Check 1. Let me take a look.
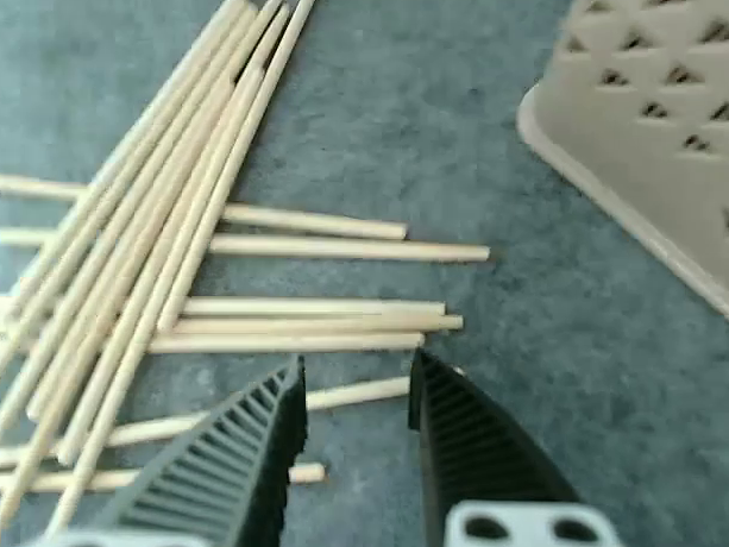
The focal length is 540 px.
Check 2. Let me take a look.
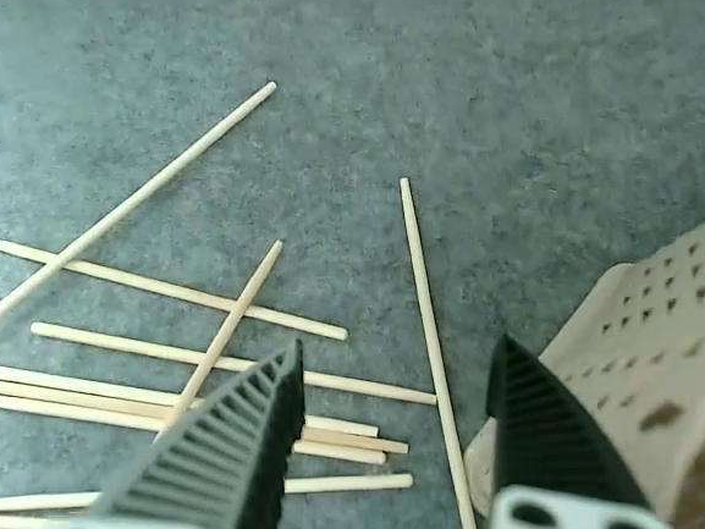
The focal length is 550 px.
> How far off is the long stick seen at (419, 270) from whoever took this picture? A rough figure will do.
0.27m.
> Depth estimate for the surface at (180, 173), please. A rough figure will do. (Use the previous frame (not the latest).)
0.21m.
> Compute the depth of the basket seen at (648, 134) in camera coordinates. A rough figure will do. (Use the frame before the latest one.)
0.16m.
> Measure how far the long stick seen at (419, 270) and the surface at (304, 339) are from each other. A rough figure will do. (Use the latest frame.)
0.07m.
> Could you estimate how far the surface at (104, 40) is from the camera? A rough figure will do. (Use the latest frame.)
0.31m.
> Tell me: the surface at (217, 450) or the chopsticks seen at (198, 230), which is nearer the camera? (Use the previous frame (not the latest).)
The surface at (217, 450).
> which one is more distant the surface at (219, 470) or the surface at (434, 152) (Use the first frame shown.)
The surface at (434, 152).
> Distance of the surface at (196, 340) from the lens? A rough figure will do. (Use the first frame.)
0.19m.
